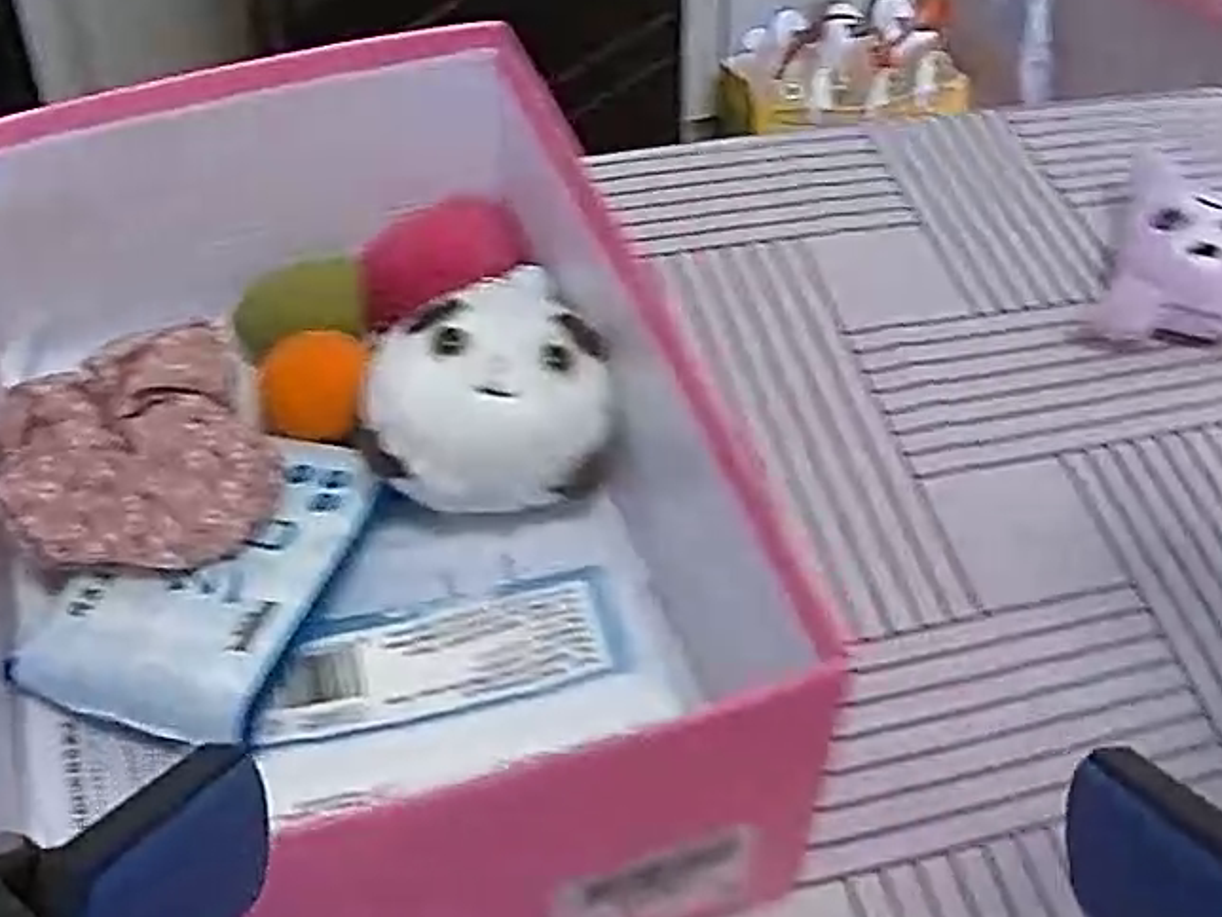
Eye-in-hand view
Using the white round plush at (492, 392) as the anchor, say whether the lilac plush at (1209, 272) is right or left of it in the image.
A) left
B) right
B) right
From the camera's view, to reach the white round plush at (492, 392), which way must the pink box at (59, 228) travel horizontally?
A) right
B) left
A) right
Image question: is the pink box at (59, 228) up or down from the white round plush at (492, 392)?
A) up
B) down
A) up
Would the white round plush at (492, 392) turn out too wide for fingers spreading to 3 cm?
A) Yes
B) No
A) Yes
